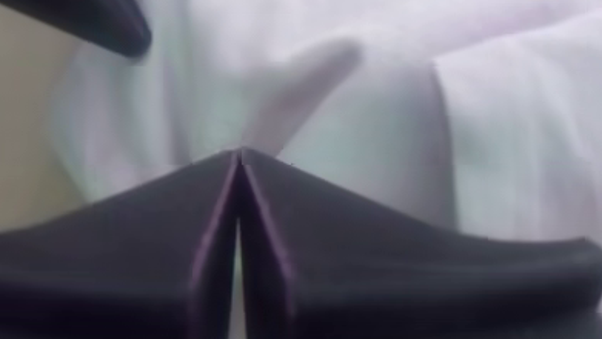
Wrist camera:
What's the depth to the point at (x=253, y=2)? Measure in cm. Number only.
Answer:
14.0
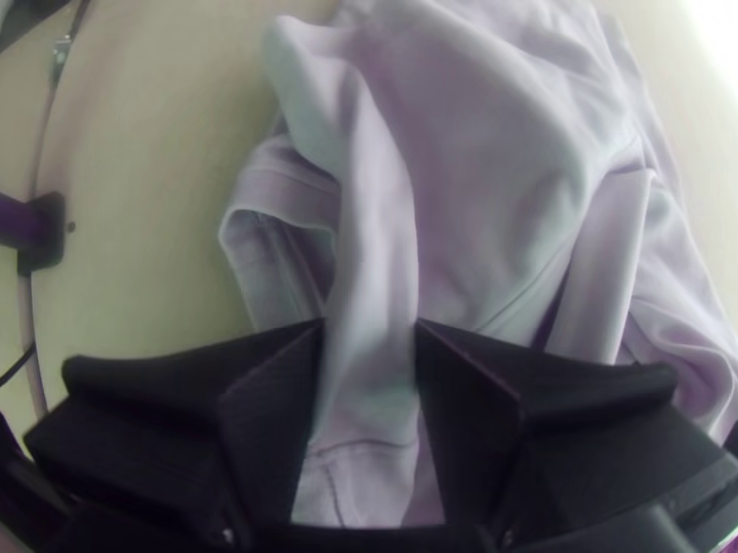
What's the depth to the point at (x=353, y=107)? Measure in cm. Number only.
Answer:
11.1
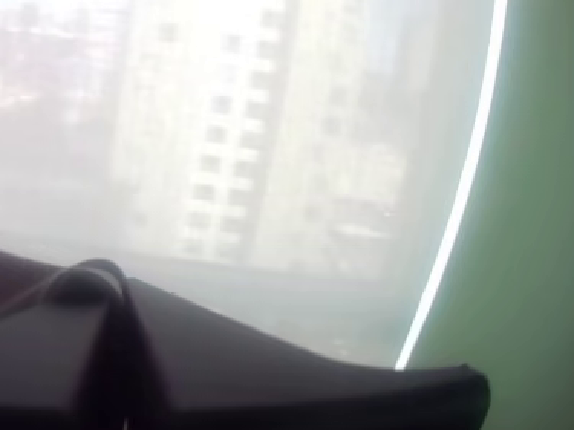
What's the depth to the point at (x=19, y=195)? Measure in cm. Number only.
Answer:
59.7
